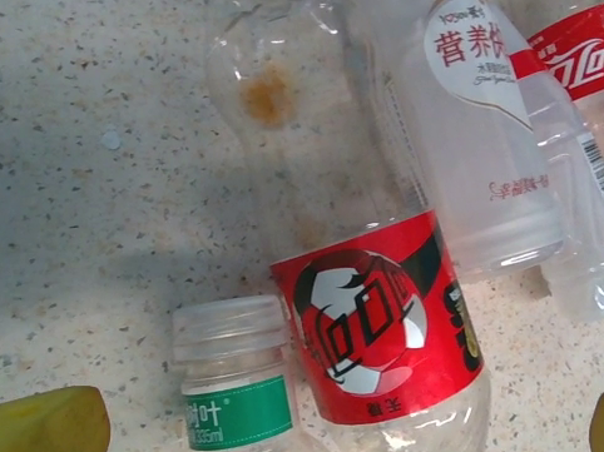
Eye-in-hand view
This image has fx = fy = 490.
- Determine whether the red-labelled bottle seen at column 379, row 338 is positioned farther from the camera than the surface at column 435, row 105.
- no
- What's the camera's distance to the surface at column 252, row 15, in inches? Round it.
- 9 in
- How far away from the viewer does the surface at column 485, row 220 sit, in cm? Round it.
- 20 cm
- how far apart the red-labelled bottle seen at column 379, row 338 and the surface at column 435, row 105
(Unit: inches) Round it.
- 4 in
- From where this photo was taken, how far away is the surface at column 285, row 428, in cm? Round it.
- 16 cm
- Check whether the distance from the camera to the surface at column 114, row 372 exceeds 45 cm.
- no
